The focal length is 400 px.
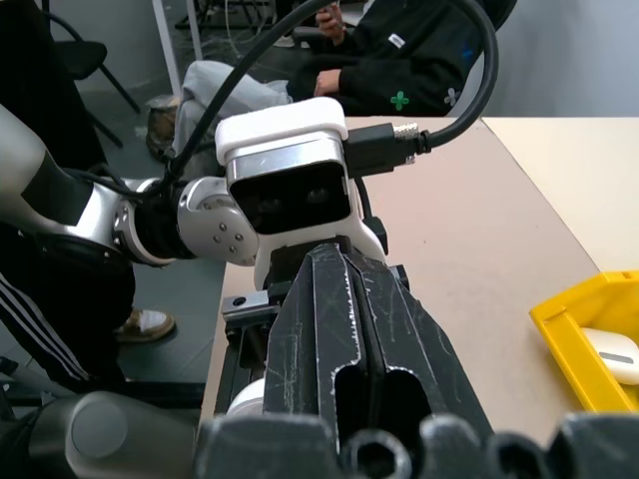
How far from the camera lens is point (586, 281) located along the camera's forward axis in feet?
0.982

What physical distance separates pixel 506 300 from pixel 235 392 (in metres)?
0.303

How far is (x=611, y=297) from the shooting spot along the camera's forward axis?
300mm

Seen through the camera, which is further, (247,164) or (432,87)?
(432,87)

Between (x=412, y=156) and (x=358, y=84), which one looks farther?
(x=358, y=84)

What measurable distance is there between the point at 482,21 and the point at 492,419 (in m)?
0.259

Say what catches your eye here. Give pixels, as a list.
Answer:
- chair (96, 59)

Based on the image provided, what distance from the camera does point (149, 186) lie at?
0.926 ft

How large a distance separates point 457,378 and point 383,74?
3.033ft

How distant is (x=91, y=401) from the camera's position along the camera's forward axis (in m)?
0.416

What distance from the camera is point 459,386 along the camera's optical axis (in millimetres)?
60

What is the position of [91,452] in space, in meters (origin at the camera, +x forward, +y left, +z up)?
(0.383, 0.218, -0.211)

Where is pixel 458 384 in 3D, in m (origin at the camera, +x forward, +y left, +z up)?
(0.060, -0.022, -0.023)

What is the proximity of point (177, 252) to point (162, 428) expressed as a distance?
25.8 cm

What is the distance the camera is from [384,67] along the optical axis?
889mm

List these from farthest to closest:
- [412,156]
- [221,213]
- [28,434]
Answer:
[28,434] > [221,213] > [412,156]

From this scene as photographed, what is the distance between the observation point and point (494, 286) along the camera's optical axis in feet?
1.228

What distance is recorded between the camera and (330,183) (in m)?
0.138
